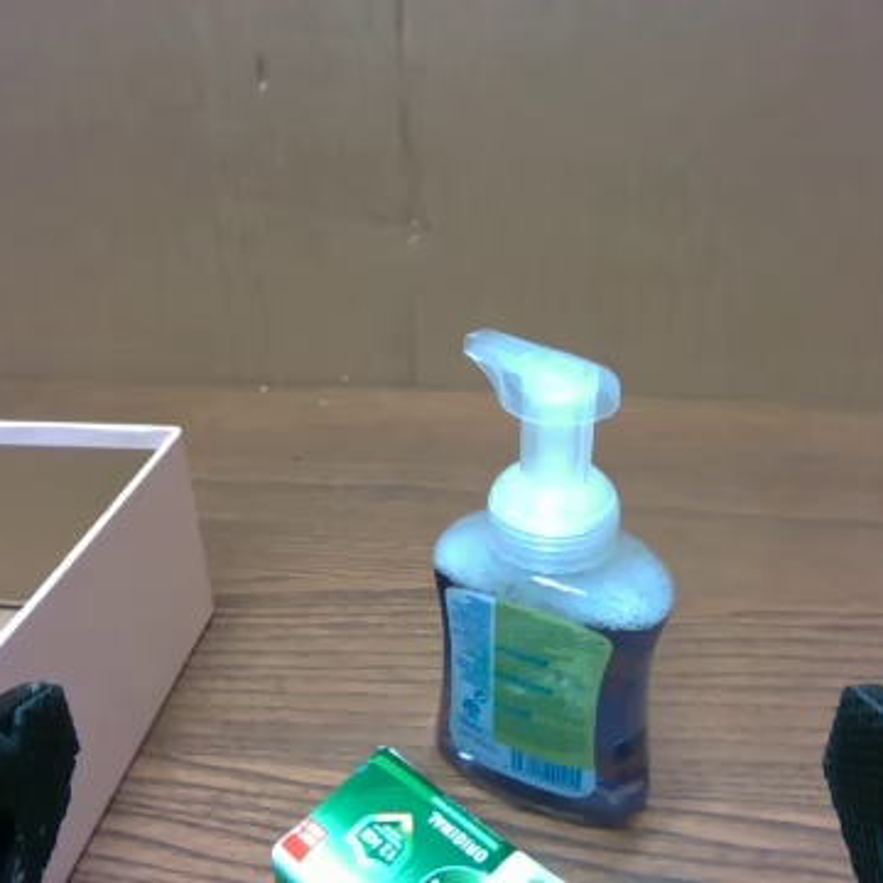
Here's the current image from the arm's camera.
> To push the green-and-white Dettol packet at column 388, row 832 toward the bottle at column 553, row 584, should I put my hand on the right or left side of the green-and-white Dettol packet at column 388, row 832, as seen from the camera?
Left
> To set a cup at the far right of the pair in the image, next to which object should it go, the bottle at column 553, row 584 or the green-and-white Dettol packet at column 388, row 832?
The bottle
> If the items were numbered upward starting from the bottom of the picture, which of the bottle at column 553, row 584 or the green-and-white Dettol packet at column 388, row 832 gets the larger number?
The bottle
